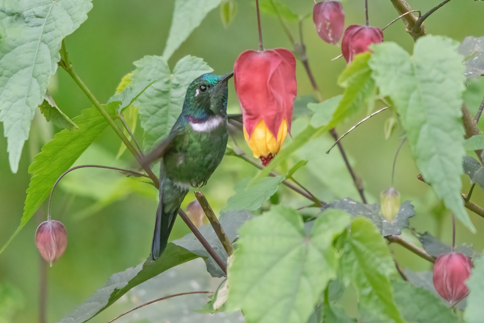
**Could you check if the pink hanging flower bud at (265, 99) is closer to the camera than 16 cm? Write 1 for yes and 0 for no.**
0

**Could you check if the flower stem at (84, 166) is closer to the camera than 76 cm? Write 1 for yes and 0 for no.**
1

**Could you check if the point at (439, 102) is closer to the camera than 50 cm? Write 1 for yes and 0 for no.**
1

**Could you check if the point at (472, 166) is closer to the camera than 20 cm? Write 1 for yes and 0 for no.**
0

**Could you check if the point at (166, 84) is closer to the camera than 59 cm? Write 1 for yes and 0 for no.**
1

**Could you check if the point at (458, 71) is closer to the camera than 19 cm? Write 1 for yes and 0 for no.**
0

